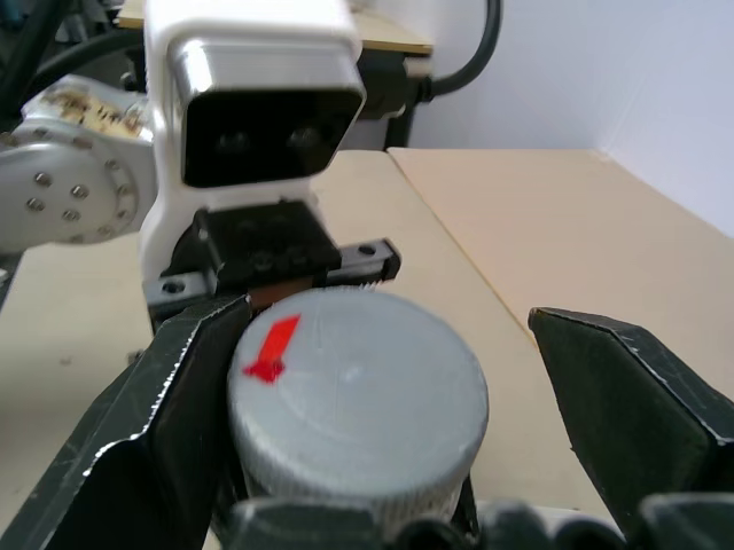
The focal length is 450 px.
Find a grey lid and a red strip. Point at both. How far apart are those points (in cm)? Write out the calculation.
Grey lid: at (373, 415), depth ≈ 7.4 cm
Red strip: at (268, 367), depth ≈ 8.0 cm
Offset in the image plane ≈ 1.9 cm
Depth offset = 8.0 − 7.4 = 0.6 cm
Total distance = √(offset in the image plane² + depth offset²) = √(1.9² + 0.6²) = 2.0 cm
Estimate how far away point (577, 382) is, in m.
0.08
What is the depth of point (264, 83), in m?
0.09
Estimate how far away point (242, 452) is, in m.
0.07
